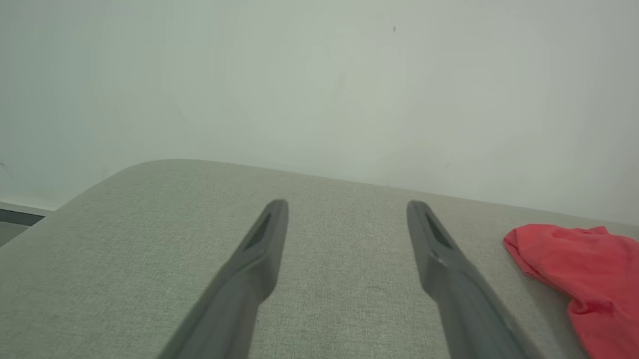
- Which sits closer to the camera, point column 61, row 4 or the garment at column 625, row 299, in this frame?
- the garment at column 625, row 299
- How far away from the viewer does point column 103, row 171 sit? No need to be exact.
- 72 centimeters
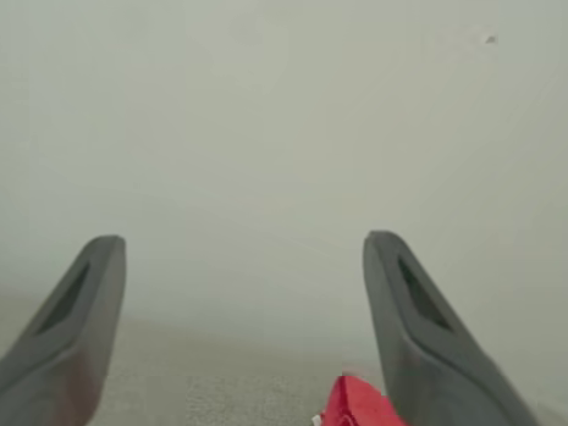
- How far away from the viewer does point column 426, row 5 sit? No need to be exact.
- 44 centimeters
